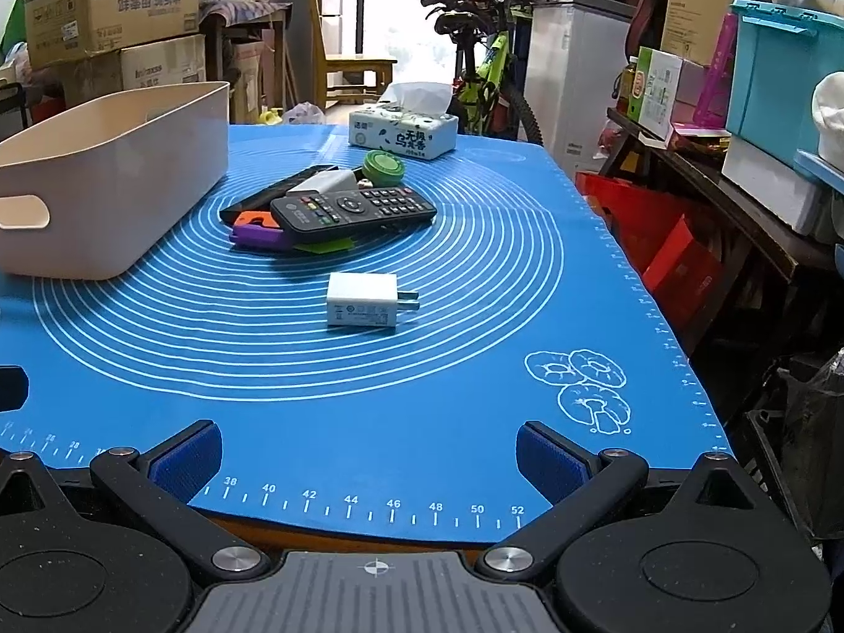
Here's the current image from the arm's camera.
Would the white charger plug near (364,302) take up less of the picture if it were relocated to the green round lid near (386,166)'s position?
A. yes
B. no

A.

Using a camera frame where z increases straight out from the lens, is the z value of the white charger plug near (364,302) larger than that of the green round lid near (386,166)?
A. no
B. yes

A.

